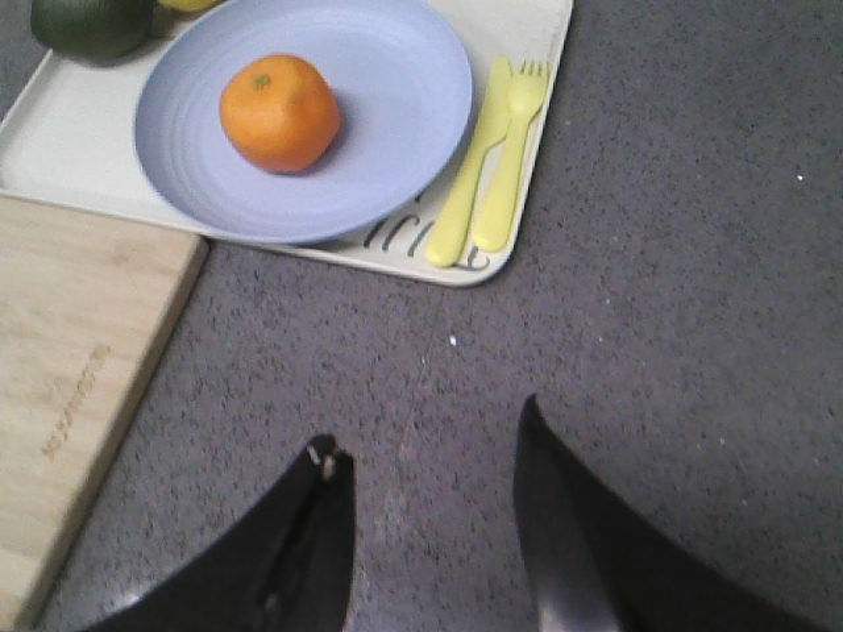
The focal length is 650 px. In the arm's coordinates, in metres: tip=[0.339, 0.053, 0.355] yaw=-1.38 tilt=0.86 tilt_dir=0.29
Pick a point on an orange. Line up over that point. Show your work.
Orange: at (279, 111)
Spot straight below the gripper: (485, 588)
Error right in the image ≈ -0.102 m
Error up in the image ≈ 0.253 m
Image right, in the arm's axes = (cos(yaw), sin(yaw)) = (cos(-1.38), sin(-1.38)) = (0.190, -0.982)
Image up, in the arm's axes = (-sin(yaw), cos(yaw)) = (0.982, 0.190)
Move = error right × image right + error up × image up = -0.102 × (0.190, -0.982) + 0.253 × (0.982, 0.190) = (0.229, 0.148) m
Target = tip + move = (0.339, 0.053) + (0.229, 0.148) = (0.568, 0.201) m
Distance to move = √(0.229² + 0.148²) = 0.273 m
Lined up already (within 0.02 m)? 0.273 ≥ 0.02, so no
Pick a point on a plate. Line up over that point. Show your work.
Plate: at (390, 58)
Spot straight below the gripper: (485, 588)
Error right in the image ≈ -0.047 m
Error up in the image ≈ 0.349 m
Image right, in the arm's axes = (cos(yaw), sin(yaw)) = (cos(-1.38), sin(-1.38)) = (0.190, -0.982)
Image up, in the arm's axes = (-sin(yaw), cos(yaw)) = (0.982, 0.190)
Move = error right × image right + error up × image up = -0.047 × (0.190, -0.982) + 0.349 × (0.982, 0.190) = (0.334, 0.112) m
Target = tip + move = (0.339, 0.053) + (0.334, 0.112) = (0.673, 0.165) m
Distance to move = √(0.334² + 0.112²) = 0.352 m
Lined up already (within 0.02 m)? 0.352 ≥ 0.02, so no
